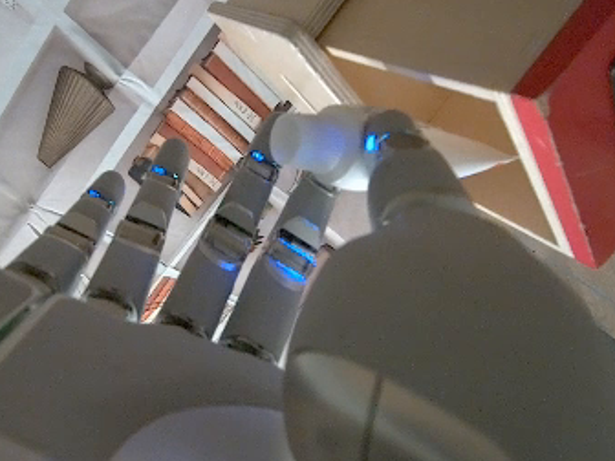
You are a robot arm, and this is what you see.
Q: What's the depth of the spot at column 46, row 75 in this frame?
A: 44.3 cm.
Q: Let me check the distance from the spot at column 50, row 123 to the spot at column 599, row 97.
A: 53.3 cm.
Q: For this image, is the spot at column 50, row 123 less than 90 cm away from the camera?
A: Yes.
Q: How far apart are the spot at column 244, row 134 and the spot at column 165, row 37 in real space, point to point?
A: 16.6 cm.
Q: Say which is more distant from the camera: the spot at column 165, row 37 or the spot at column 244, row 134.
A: The spot at column 244, row 134.
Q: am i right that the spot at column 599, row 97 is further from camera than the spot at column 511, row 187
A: No.
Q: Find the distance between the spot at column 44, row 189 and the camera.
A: 49.0 cm.
